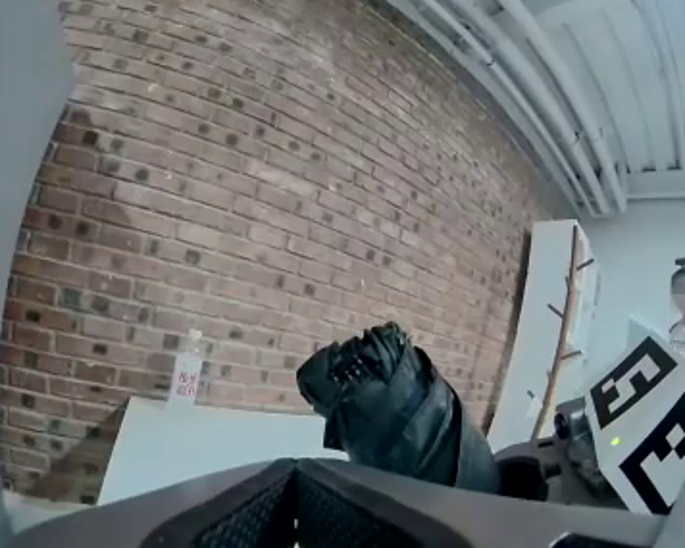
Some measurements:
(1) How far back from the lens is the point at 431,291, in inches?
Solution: About 47.3 in.
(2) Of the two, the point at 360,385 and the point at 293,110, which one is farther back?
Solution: The point at 293,110.
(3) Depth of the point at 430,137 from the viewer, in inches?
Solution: About 47.8 in.
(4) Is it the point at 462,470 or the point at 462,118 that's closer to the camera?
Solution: The point at 462,470.
